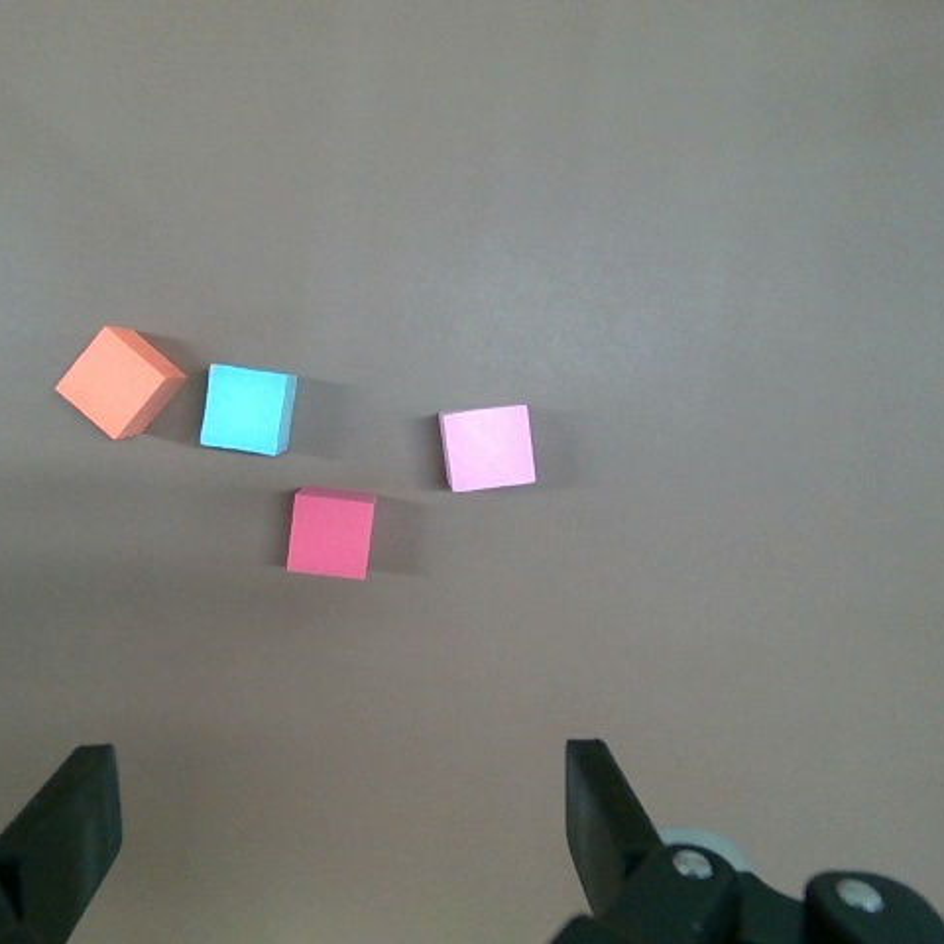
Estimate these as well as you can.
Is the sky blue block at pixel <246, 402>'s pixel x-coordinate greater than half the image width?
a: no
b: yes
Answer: a
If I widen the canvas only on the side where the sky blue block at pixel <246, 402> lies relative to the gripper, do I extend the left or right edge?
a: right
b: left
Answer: b
